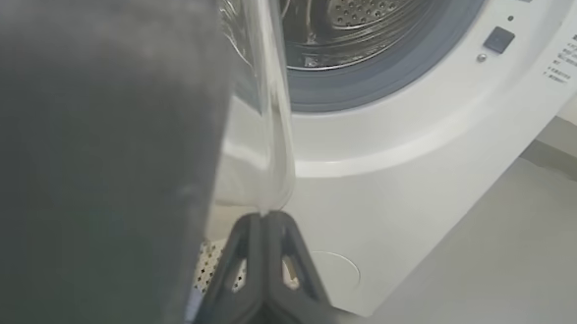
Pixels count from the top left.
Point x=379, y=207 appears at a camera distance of 22 inches.
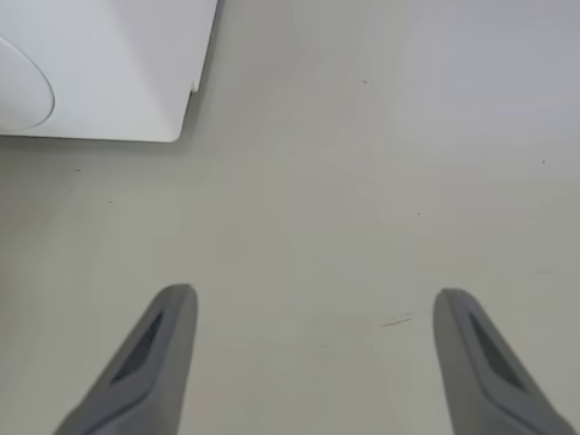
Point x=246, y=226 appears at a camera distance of 13 inches.
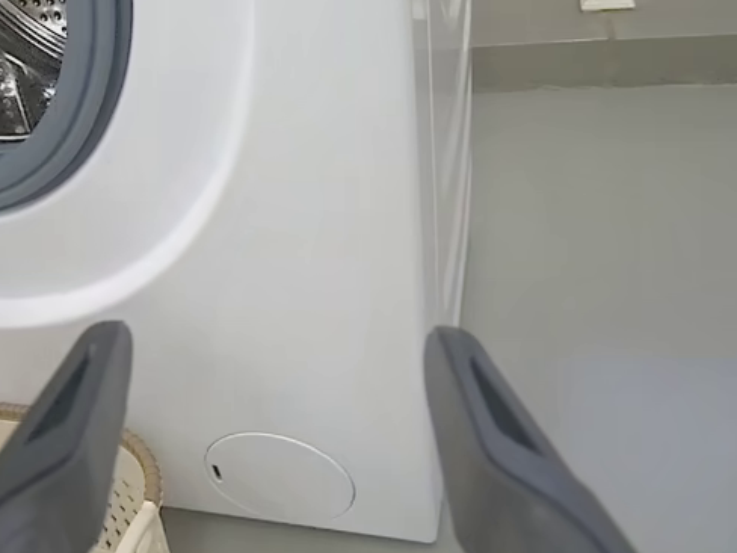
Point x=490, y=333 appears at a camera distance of 29 inches.
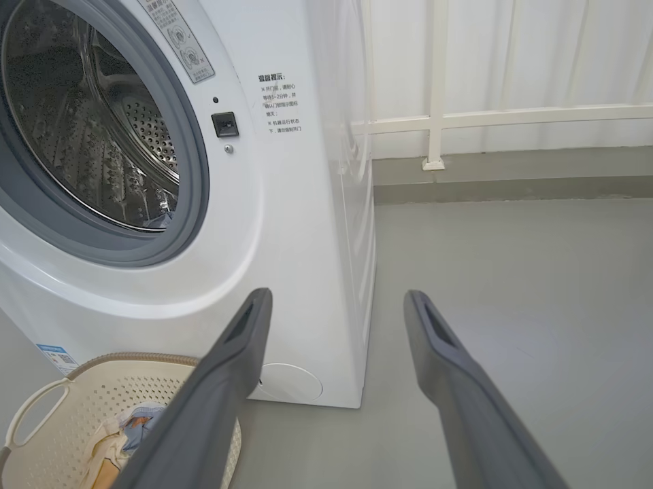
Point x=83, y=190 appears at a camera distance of 23 inches.
